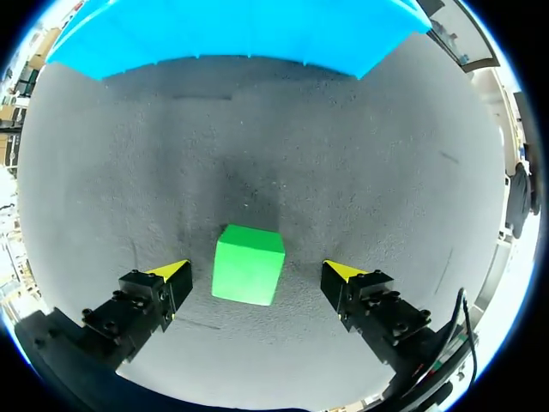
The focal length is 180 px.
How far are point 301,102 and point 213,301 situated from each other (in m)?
0.133

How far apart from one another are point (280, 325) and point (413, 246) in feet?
0.383

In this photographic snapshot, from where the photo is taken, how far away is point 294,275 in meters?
0.101

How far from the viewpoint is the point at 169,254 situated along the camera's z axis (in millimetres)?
99

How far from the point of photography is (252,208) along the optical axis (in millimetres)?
96

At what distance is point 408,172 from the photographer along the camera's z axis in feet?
0.306

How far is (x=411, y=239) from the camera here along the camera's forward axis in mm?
100

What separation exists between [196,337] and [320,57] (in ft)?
0.712

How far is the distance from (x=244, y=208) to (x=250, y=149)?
0.031 metres

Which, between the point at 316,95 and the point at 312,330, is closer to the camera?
the point at 316,95

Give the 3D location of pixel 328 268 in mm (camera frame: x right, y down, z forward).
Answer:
(36, 38, 92)

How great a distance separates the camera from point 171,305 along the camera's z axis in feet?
0.232

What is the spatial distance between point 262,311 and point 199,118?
0.124m

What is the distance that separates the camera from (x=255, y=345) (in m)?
0.110

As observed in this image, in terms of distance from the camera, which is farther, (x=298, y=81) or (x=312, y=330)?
(x=312, y=330)

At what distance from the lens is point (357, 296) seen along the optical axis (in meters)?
0.062

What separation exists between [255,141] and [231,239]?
5.1cm

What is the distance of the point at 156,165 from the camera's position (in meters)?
0.092

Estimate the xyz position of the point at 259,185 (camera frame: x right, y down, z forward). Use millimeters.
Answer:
(-2, -8, 94)

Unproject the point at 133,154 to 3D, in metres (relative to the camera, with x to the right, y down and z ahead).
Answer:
(-0.083, -0.029, 0.090)
